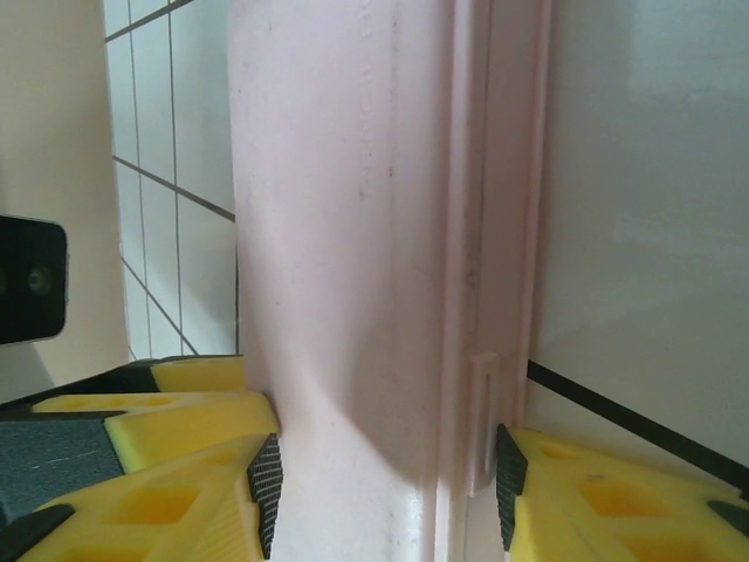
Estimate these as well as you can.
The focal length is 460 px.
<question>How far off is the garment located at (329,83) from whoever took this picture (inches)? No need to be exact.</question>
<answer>not in this picture</answer>
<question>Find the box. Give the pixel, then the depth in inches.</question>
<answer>(351,234), 4 in</answer>
